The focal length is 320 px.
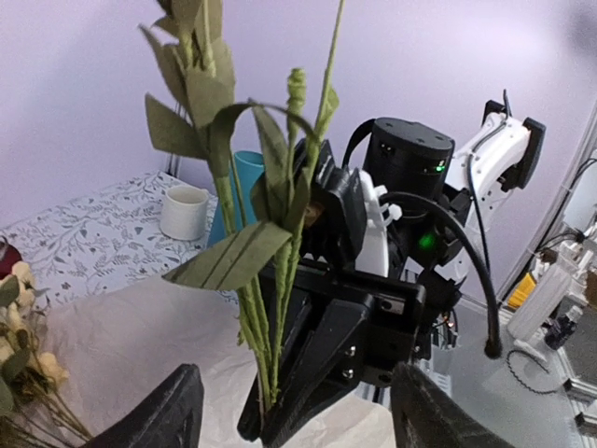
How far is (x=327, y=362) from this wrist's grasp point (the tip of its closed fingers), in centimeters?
4.3

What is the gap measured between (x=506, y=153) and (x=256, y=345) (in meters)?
0.358

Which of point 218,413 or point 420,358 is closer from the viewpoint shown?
point 218,413

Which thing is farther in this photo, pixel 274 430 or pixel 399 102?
pixel 399 102

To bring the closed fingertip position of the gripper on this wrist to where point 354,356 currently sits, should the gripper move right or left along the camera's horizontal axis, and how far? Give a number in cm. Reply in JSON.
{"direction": "right", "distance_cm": 3.0}

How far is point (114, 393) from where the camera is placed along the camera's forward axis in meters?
0.302

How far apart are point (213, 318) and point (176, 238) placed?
22.3 centimetres

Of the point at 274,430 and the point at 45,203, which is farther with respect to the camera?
the point at 45,203

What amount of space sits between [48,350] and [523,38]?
103.7 centimetres

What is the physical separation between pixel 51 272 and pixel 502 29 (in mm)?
1016

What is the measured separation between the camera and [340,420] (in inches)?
13.92

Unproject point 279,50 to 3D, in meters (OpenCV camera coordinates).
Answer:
(-0.041, -0.417, 0.711)

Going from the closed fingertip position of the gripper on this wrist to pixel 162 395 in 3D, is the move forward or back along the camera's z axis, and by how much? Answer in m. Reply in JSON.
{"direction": "back", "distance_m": 0.022}

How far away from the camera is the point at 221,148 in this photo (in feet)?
0.284

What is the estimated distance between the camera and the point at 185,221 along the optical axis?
0.609 meters

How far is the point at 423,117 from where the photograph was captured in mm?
658

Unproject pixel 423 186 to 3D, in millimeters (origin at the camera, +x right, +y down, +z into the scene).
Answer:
(82, -22, 192)

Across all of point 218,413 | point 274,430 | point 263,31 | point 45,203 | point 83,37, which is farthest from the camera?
point 263,31

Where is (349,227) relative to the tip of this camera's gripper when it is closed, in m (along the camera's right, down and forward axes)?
(0.021, -0.049, 0.033)

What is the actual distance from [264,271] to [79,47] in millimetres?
617

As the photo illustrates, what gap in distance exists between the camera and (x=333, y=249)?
0.474 feet

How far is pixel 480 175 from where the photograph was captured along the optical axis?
11.54 inches

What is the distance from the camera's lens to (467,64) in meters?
0.577

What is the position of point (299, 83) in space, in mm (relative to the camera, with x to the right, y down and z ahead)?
(1, -40, 88)

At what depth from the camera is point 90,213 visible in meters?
0.598

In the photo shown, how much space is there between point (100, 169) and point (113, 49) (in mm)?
289

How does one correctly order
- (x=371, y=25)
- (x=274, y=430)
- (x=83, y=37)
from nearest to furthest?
(x=274, y=430) < (x=83, y=37) < (x=371, y=25)
